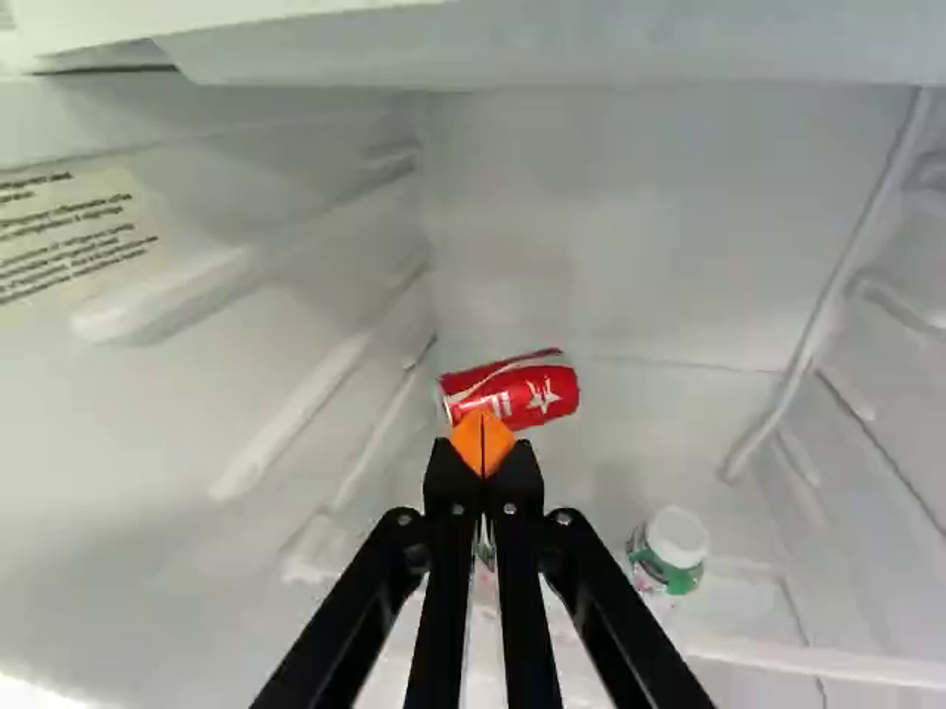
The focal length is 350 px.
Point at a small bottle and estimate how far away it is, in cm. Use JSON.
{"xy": [677, 547], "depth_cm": 24.7}
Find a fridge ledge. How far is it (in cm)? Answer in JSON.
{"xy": [591, 45], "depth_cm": 7.1}
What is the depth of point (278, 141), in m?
0.166
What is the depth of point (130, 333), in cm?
11.7
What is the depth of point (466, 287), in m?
0.375
